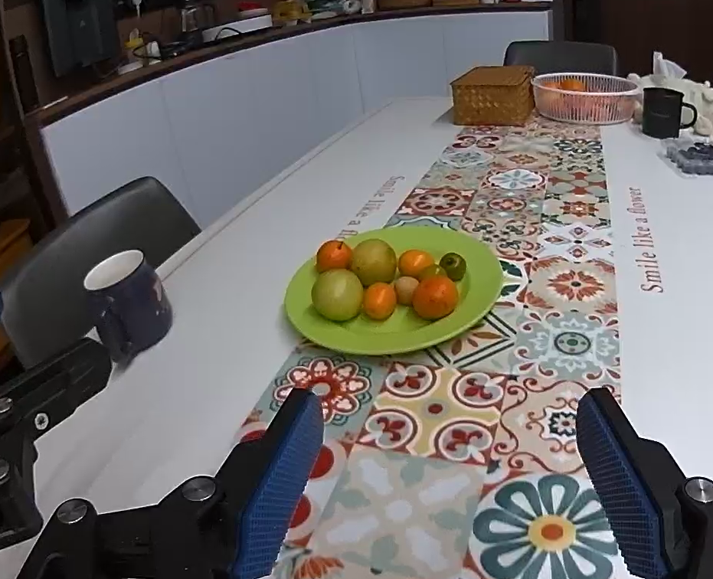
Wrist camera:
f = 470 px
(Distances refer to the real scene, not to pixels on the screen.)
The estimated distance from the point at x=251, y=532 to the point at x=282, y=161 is 170 cm.
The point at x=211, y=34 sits 137 cm from the camera.
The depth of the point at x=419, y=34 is 188 cm.
